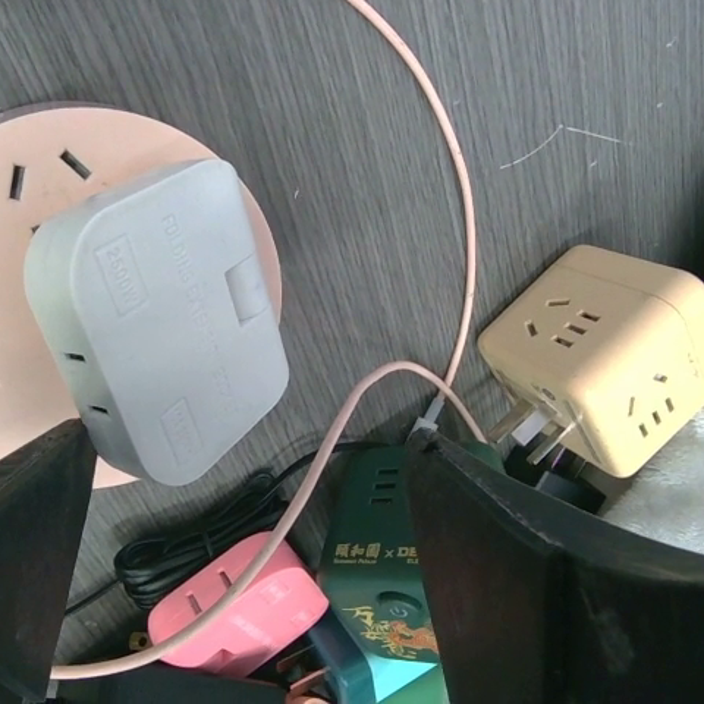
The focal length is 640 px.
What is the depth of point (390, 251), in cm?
21.9
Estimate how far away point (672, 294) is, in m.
0.204
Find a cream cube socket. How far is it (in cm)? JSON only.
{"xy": [606, 355], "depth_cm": 20.3}
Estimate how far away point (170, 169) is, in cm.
13.6
